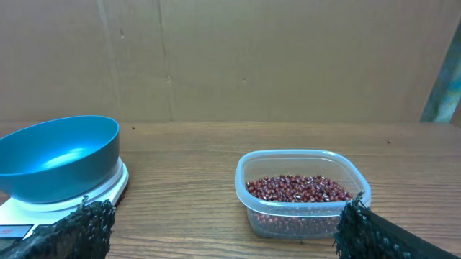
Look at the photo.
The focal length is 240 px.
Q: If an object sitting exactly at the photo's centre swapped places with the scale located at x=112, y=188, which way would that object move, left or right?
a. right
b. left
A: b. left
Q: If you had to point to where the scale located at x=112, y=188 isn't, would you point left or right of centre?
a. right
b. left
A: a. right
